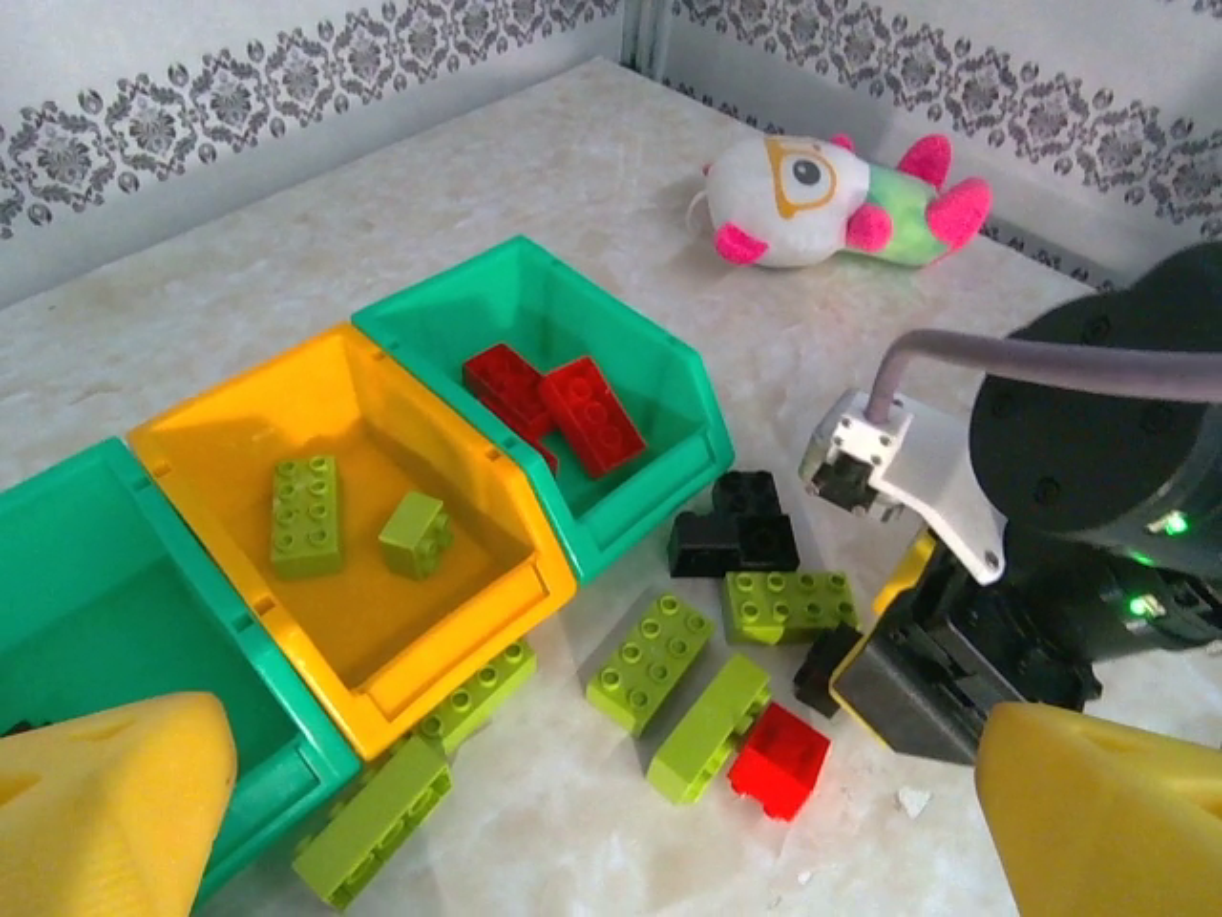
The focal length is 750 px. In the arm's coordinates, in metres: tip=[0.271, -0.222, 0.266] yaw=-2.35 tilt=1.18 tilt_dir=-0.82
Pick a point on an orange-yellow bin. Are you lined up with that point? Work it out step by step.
Orange-yellow bin: pixel (379, 640)
Where the gripper would land if lowered vertically: below the image
Offset right in the image ≈ -0.087 m
Offset up in the image ≈ 0.139 m
Image right, in the arm's axes = (cos(yaw), sin(yaw)) = (cos(-2.35), sin(-2.35)) = (-0.703, -0.711)
Image up, in the arm's axes = (-sin(yaw), cos(yaw)) = (0.711, -0.703)
Move = offset right * image right + offset up * image up = -0.087 * (-0.703, -0.711) + 0.139 * (0.711, -0.703) = (0.160, -0.036) m
Target = tip + move = (0.271, -0.222) + (0.160, -0.036) = (0.431, -0.258) m
Length of the move = sqrt(0.160^2 + (-0.036)^2) = 0.164 m
Lined up (within 0.02 m)? 0.164 >= 0.02, so no
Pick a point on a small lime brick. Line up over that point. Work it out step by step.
Small lime brick: pixel (308, 549)
Where the gripper would land if lowered vertically: below the image
Offset right in the image ≈ -0.126 m
Offset up in the image ≈ 0.176 m
Image right, in the arm's axes = (cos(yaw), sin(yaw)) = (cos(-2.35), sin(-2.35)) = (-0.703, -0.711)
Image up, in the arm's axes = (-sin(yaw), cos(yaw)) = (0.711, -0.703)
Move = offset right * image right + offset up * image up = -0.126 * (-0.703, -0.711) + 0.176 * (0.711, -0.703) = (0.214, -0.034) m
Target = tip + move = (0.271, -0.222) + (0.214, -0.034) = (0.485, -0.256) m
Length of the move = sqrt(0.214^2 + (-0.034)^2) = 0.217 m
Lined up already (within 0.02 m)? 0.217 >= 0.02, so no
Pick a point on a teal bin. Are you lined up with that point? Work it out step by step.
Teal bin: pixel (516, 297)
Where the gripper would land if lowered vertically: below the image
Offset right in the image ≈ -0.037 m
Offset up in the image ≈ 0.351 m
Image right, in the arm's axes = (cos(yaw), sin(yaw)) = (cos(-2.35), sin(-2.35)) = (-0.703, -0.711)
Image up, in the arm's axes = (-sin(yaw), cos(yaw)) = (0.711, -0.703)
Move = offset right * image right + offset up * image up = -0.037 * (-0.703, -0.711) + 0.351 * (0.711, -0.703) = (0.276, -0.220) m
Target = tip + move = (0.271, -0.222) + (0.276, -0.220) = (0.547, -0.442) m
Length of the move = sqrt(0.276^2 + (-0.220)^2) = 0.353 m
Lined up (within 0.02 m)? 0.353 >= 0.02, so no
